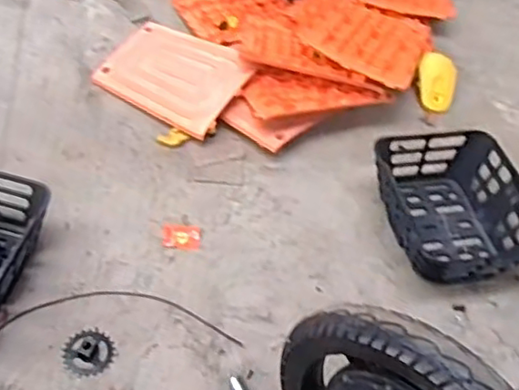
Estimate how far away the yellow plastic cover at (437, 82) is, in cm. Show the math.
Edge pixels: (440, 52), (430, 113)
Physical size ≈ 14.8 cm
Size in the image = √((440 - 430)² + (113 - 52)²) = 62 px
Focal length ≈ 610 px
Distance from the camera = focal length · physical size / size in the image = 610 · 14.8 / 62 = 145.6 cm
